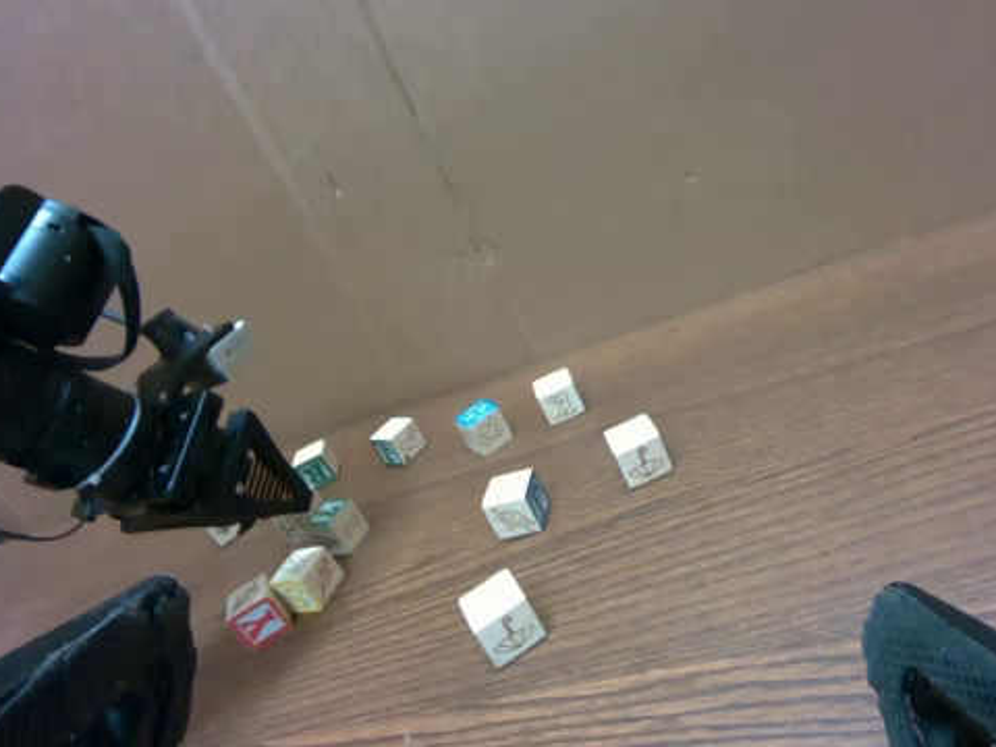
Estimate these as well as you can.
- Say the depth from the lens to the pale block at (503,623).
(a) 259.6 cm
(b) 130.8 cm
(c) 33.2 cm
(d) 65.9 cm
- (c) 33.2 cm
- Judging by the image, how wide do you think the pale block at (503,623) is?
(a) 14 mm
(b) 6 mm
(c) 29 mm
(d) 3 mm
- (c) 29 mm
